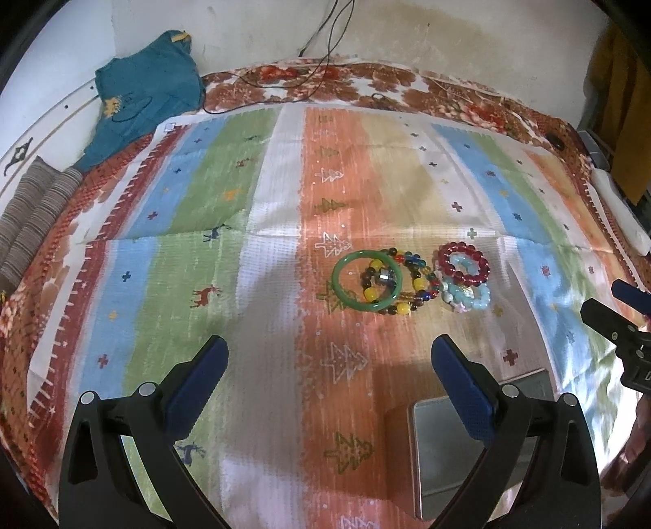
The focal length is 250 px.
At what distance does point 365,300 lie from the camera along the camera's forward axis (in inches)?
9.92

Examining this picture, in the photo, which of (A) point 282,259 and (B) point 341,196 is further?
(B) point 341,196

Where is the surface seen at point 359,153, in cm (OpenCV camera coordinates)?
(5.2, -19.8, 39.9)

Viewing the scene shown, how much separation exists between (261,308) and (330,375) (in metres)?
0.093

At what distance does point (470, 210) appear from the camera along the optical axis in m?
0.335

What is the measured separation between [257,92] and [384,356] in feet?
2.393

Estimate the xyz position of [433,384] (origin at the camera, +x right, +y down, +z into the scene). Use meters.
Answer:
(0.098, 0.110, 0.205)

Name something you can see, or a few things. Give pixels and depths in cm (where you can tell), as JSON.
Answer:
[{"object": "open metal tin", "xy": [444, 447]}, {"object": "striped cloth", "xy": [285, 203], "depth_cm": 32.0}, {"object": "floral bedspread", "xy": [387, 81], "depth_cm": 61.7}, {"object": "red bead bracelet", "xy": [462, 262]}, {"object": "striped pillow", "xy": [24, 213]}, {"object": "pale blue bead bracelet", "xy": [467, 294]}]

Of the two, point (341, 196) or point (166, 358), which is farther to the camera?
point (341, 196)

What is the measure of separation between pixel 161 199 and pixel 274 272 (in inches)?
9.85

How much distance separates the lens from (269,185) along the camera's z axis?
0.339 m

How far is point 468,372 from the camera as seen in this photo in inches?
3.00

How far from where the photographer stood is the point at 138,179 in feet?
1.197

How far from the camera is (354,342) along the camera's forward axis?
0.224 meters

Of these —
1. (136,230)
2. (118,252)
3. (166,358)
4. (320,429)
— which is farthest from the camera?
(136,230)

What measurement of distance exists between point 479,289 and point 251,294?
10.26 inches

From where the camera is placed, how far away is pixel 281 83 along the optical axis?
592 millimetres

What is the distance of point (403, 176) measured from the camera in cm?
37.0
